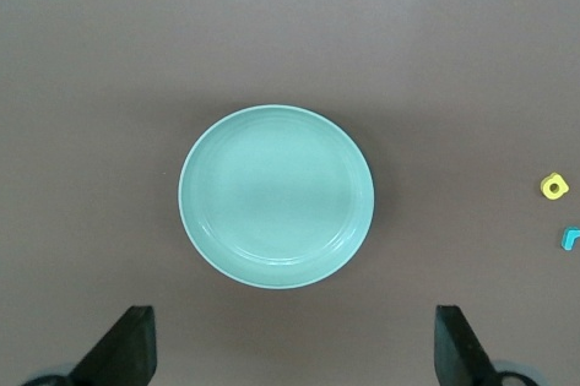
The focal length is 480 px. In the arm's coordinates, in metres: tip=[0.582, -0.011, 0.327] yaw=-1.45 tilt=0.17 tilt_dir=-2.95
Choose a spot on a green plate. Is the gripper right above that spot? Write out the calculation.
Green plate: at (276, 195)
Where the gripper would land: (311, 118)
Offset right in the picture ≈ -0.040 m
Offset up in the picture ≈ -0.086 m
Picture right, in the arm's axes = (cos(yaw), sin(yaw)) = (cos(-1.45), sin(-1.45)) = (0.121, -0.993)
Picture up, in the arm's axes = (-sin(yaw), cos(yaw)) = (0.993, 0.121)
Move = offset right × picture right + offset up × picture up = -0.040 × (0.121, -0.993) + (-0.086) × (0.993, 0.121) = (-0.090, 0.029) m
Target = tip + move = (0.582, -0.011) + (-0.090, 0.029) = (0.492, 0.018) m
Length of the move = √((-0.090)² + 0.029²) = 0.095 m
Lined up (within 0.02 m)? 0.095 ≥ 0.02, so no
